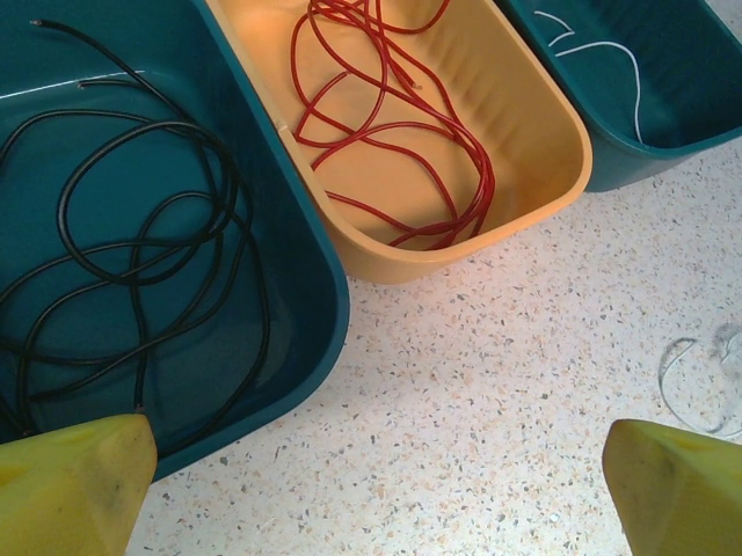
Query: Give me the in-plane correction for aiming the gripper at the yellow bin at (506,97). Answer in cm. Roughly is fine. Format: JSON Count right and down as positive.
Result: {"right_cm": 8, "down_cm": -4}
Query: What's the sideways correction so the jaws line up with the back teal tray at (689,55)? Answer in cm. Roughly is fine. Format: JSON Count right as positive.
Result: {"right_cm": 23}
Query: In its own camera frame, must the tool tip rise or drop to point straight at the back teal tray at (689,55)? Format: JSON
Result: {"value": "up"}
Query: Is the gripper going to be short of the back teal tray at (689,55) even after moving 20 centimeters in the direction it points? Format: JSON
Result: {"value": true}
